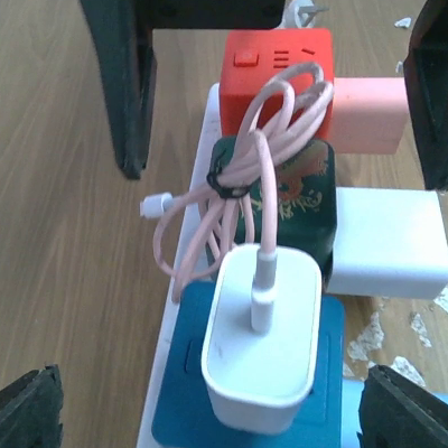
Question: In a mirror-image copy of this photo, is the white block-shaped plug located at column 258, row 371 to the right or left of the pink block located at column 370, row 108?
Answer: right

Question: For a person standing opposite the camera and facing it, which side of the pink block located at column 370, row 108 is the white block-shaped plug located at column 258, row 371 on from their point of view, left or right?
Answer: right

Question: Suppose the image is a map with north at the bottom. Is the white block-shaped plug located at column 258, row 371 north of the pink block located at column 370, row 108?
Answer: yes

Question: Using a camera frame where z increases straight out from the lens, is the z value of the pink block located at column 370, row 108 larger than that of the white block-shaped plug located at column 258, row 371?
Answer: yes

